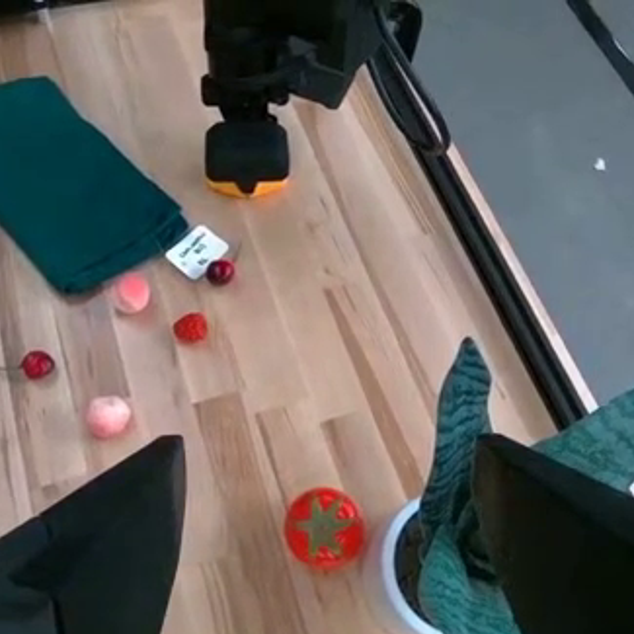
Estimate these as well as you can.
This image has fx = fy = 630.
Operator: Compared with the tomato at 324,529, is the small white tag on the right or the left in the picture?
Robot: left
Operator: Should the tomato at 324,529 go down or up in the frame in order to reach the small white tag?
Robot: up
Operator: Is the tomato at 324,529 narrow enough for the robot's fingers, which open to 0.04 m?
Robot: no
